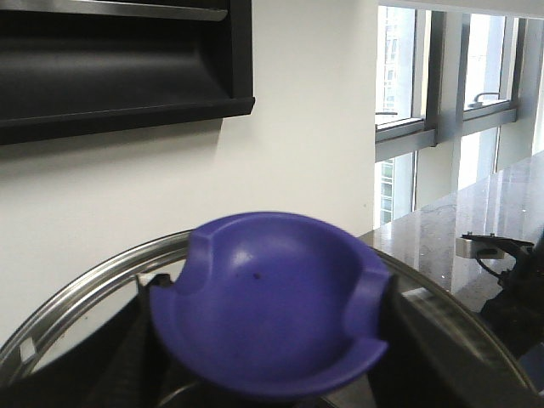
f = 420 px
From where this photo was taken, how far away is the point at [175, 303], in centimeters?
Close to 9.4 cm.
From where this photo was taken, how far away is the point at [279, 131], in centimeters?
Close to 68.4 cm.
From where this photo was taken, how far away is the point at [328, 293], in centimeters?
Close to 10.6 cm.
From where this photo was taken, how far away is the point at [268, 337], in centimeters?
Close to 9.7 cm.
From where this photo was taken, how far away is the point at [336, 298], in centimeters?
Close to 10.4 cm.
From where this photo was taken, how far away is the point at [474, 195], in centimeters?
Close to 110.2 cm.
